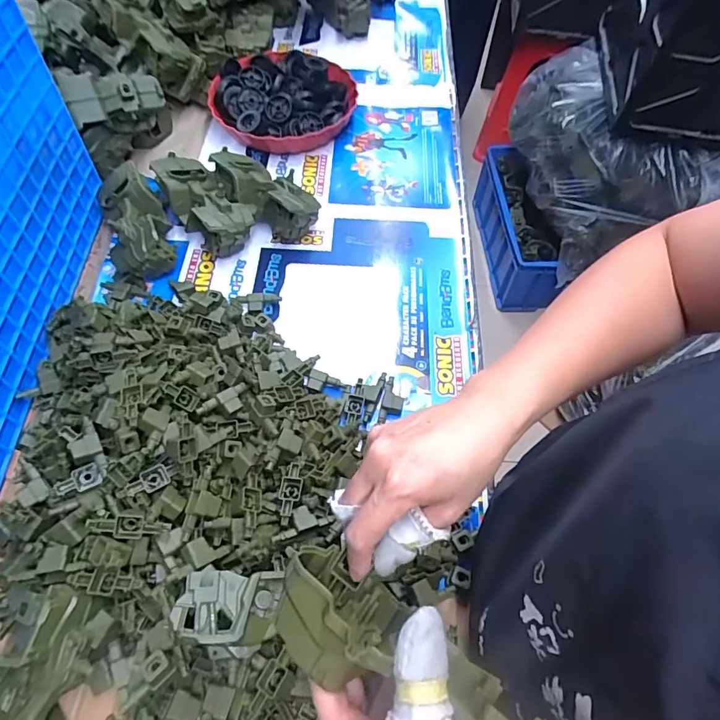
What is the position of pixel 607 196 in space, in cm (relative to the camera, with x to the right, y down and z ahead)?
(60.6, -40.1, 116.3)

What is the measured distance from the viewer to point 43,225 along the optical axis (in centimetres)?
55.2

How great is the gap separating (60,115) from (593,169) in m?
1.104

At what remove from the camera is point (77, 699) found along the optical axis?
0.428 metres

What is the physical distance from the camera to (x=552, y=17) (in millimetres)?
1361

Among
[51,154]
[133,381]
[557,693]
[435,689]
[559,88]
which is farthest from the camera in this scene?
[559,88]

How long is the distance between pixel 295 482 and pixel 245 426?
0.283 feet

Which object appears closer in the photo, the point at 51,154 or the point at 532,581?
the point at 532,581

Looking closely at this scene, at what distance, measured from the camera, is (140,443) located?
1.501 ft

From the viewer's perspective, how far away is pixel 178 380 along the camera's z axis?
0.496 metres

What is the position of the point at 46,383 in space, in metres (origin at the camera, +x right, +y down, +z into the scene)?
(-0.353, 0.027, 0.533)

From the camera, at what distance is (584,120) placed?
114.6 centimetres

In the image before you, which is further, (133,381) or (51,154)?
(51,154)

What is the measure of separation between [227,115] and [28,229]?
38.2 cm

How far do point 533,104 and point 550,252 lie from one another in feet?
1.303

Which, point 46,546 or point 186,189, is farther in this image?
point 186,189

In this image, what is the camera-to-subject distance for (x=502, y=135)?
182.2cm

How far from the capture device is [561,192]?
3.924ft

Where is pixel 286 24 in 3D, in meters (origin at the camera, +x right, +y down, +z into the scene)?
(-0.157, -0.711, 1.005)

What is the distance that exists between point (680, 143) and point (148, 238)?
1176 mm

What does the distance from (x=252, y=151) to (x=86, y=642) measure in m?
0.703

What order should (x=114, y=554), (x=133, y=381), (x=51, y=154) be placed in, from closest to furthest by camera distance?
(x=114, y=554) < (x=133, y=381) < (x=51, y=154)

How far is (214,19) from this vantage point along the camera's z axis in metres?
0.846
